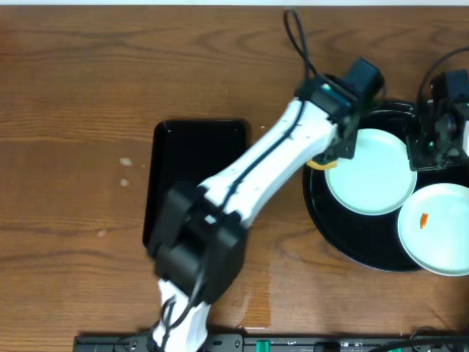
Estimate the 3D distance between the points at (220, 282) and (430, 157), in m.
0.46
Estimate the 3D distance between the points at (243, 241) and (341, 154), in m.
0.32
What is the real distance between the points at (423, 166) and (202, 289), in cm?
47.7
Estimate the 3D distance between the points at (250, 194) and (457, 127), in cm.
33.4
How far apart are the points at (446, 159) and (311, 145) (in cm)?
33.0
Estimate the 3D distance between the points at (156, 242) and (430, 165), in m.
0.51
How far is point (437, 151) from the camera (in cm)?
77.5
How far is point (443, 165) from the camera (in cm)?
81.9
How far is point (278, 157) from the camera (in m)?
0.51
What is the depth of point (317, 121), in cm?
54.7
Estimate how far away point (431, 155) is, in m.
0.80
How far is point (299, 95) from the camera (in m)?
0.56
